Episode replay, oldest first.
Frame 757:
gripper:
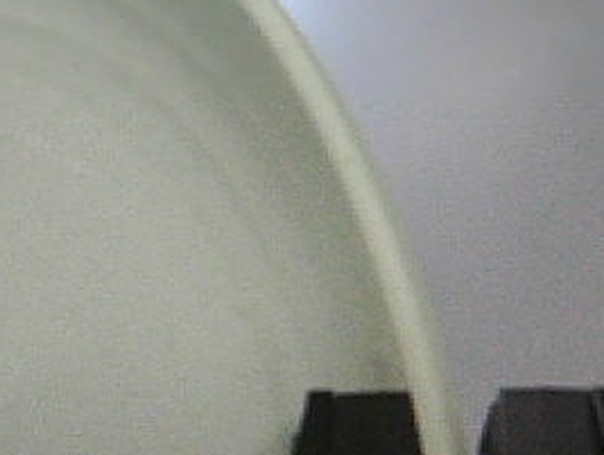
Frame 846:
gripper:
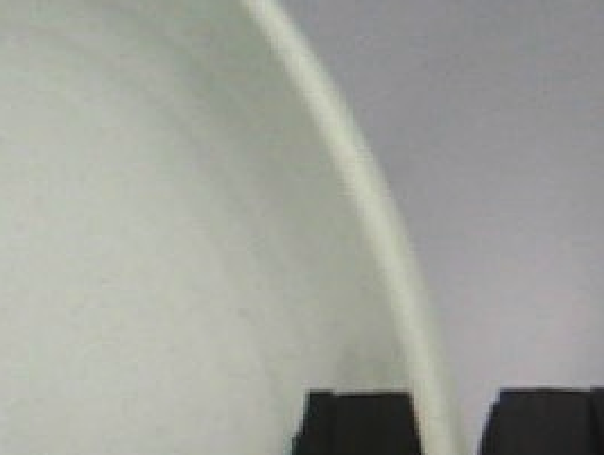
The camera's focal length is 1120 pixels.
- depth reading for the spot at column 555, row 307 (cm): 140.3
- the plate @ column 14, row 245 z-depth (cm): 18.4
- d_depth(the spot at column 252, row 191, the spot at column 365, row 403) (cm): 4.7
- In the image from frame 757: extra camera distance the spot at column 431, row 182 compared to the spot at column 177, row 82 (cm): 149.5
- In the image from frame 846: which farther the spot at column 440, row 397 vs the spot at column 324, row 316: spot at column 324, row 316
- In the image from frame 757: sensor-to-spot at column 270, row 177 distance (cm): 14.6
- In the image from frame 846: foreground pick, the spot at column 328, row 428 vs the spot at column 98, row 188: spot at column 328, row 428
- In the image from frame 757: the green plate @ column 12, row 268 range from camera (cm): 17.5
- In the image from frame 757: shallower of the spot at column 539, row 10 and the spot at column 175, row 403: spot at column 175, row 403
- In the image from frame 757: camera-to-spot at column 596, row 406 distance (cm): 11.3
